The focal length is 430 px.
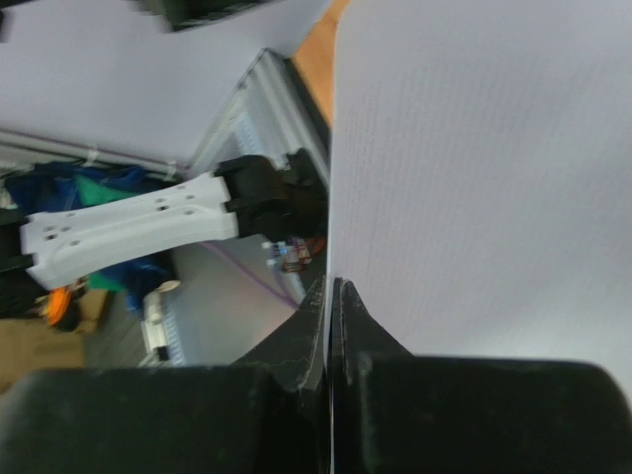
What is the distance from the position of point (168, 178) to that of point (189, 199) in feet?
1.375

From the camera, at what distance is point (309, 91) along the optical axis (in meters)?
0.622

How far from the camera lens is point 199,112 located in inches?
30.07

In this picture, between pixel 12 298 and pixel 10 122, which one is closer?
pixel 12 298

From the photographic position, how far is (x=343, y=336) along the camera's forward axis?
9.0 cm

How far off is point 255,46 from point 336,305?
0.681 meters

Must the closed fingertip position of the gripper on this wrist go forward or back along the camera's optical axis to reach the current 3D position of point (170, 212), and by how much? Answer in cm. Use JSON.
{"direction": "forward", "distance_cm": 29.7}

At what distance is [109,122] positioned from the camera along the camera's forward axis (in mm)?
719

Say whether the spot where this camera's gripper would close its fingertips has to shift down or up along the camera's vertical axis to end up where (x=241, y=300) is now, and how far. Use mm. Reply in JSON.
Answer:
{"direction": "down", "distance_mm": 85}

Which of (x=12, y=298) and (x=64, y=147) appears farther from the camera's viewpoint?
(x=64, y=147)

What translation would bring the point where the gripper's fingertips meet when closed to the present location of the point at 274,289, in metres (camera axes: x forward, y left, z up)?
(0.479, 0.066, -0.060)

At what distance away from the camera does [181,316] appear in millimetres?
825

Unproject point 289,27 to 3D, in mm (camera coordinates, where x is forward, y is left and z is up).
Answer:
(687, 43, 339)

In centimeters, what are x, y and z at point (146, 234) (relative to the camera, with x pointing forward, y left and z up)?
(44.2, 17.4, 0.2)

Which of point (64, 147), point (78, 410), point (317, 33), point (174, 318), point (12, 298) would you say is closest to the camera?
point (78, 410)

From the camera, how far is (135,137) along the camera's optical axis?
2.502 feet

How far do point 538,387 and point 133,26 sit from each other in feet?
2.339

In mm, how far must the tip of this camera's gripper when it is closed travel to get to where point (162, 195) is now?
354

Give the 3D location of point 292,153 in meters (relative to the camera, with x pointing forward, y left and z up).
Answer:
(0.615, 0.033, 0.120)

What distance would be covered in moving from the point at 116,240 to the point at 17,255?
8.6 cm

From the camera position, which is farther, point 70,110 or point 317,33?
point 70,110

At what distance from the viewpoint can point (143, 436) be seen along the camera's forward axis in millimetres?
31

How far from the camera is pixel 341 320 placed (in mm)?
100

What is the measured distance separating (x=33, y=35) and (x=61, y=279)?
0.369 m

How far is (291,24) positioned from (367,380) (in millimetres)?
739

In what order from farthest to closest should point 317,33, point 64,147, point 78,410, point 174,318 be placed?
point 174,318 → point 64,147 → point 317,33 → point 78,410

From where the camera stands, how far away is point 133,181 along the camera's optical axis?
30.34 inches
